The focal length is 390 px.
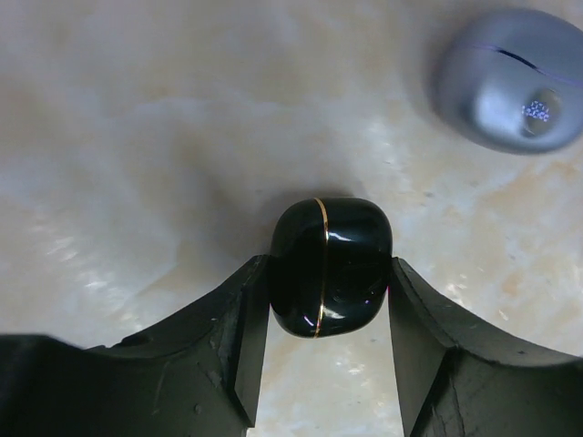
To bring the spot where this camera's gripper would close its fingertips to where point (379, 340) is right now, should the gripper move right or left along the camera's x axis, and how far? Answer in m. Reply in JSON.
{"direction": "right", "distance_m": 0.027}

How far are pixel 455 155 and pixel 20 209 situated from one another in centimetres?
15.6

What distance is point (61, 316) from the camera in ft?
0.472

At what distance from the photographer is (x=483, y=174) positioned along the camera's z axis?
0.531ft

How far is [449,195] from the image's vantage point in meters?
0.162

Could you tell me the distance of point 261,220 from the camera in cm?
14.8

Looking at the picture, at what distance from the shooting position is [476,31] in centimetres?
12.3

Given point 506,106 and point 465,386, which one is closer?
point 465,386

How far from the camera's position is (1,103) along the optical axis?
0.393ft

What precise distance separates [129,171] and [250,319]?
0.209 feet

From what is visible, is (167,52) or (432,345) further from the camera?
(167,52)

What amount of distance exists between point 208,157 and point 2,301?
8.3cm

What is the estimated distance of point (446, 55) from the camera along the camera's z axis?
14.1cm

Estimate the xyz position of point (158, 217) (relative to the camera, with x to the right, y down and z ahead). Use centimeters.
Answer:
(-4.5, 0.0, 14.0)

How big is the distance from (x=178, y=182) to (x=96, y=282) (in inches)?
1.80

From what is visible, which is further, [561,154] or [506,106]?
[561,154]

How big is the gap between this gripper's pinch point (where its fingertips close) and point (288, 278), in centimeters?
2.0

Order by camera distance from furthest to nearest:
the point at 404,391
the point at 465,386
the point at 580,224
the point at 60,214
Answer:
the point at 580,224 > the point at 60,214 > the point at 404,391 > the point at 465,386

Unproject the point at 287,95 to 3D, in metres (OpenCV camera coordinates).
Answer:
(-0.001, -0.042, 0.135)

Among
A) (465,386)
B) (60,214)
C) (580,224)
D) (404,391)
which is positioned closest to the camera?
(465,386)

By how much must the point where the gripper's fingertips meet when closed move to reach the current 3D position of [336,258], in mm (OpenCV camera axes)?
(1, -6, -19)

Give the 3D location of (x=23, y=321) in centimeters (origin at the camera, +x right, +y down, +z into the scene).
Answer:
(-9.1, 3.5, 14.2)

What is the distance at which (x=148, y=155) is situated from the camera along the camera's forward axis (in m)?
0.133

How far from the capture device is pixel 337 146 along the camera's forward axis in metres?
0.145

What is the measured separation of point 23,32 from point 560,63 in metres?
0.164

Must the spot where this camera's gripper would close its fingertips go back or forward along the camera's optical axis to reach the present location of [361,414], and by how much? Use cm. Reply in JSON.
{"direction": "forward", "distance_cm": 4.3}
